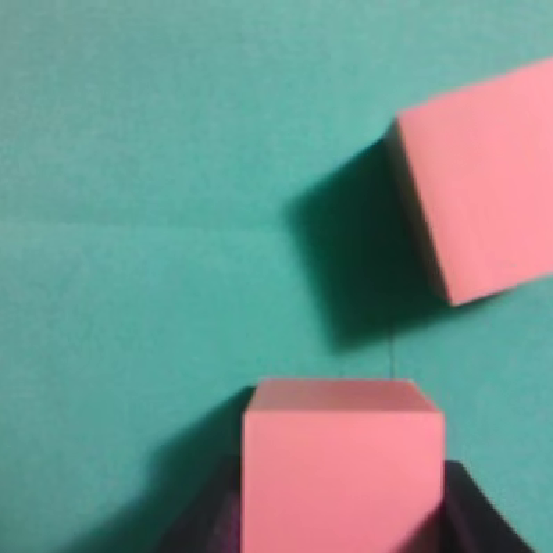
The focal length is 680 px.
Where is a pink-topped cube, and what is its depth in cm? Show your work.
Location: (510, 170)
Edges: (486, 82), (548, 272)
Size in the image = sqrt((548 - 486)^2 + (272 - 82)^2) = 200 px
Real size ≈ 3.0 cm
Distance = focal length * real size / size in the image = 680 * 3.0 / 200 = 10.2 cm
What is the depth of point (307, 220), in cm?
13.4
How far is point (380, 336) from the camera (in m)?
0.138
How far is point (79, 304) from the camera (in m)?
0.137
